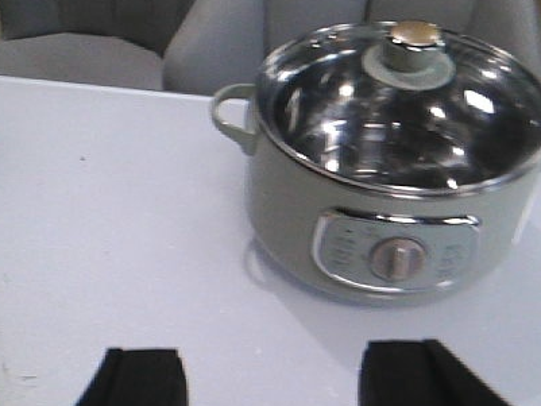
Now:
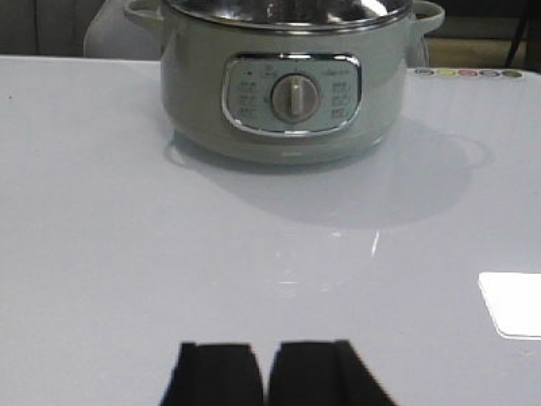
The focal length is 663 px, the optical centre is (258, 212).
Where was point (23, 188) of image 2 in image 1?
[92, 312]
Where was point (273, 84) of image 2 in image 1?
[374, 244]
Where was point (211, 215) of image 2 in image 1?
[290, 375]
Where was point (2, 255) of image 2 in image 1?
out of view
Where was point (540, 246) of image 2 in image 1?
out of view
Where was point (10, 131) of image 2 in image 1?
[80, 213]
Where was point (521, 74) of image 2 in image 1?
out of view
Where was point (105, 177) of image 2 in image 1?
[179, 299]
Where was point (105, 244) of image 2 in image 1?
out of view
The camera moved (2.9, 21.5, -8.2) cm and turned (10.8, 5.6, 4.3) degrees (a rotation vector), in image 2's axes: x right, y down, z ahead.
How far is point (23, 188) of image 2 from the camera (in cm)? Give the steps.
In image 1: (92, 312)
Lens distortion: small
With the camera's turn undone = (92, 312) rotated by (-10.8, -5.6, -4.3) degrees = (24, 466)
Shift in y = 466 - 188 = 278 px
Pixels from centre = 466 - 212 = 254 px
Depth = (focal length * move down - pixels from centre * move ahead) / shift = (663 * 21.5 - 254 * (-8.2)) / 278 = (14254.5 - (-2082.8)) / 278 = 16337.3 / 278 = 58.8 cm
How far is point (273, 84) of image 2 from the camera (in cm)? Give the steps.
In image 1: (374, 244)
Lens distortion: small
With the camera's turn undone = (374, 244) rotated by (-10.8, -5.6, -4.3) degrees = (317, 364)
Shift in y = 364 - 84 = 280 px
Pixels from centre = 364 - 212 = 152 px
Depth = (focal length * move down - pixels from centre * move ahead) / shift = (663 * 21.5 - 152 * (-8.2)) / 280 = (14254.5 - (-1246.4)) / 280 = 15500.9 / 280 = 55.4 cm
